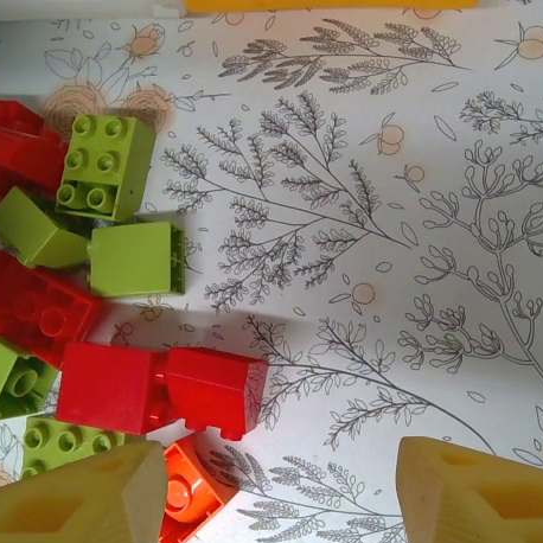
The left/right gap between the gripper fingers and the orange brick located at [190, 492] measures 1.4 inches left.
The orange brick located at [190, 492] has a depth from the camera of 7.2 inches.
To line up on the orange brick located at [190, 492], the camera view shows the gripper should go down.
